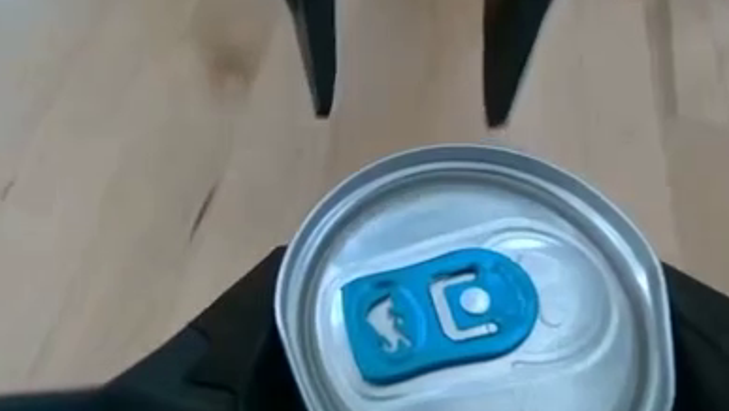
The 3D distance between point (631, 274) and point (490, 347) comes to 2.3 cm.
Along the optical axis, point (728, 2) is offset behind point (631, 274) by 33.4 cm.
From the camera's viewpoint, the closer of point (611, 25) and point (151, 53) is point (151, 53).
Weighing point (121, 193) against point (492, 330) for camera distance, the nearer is point (492, 330).
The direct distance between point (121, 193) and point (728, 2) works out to 41.6 cm.
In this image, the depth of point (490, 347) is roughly 7.8 cm.
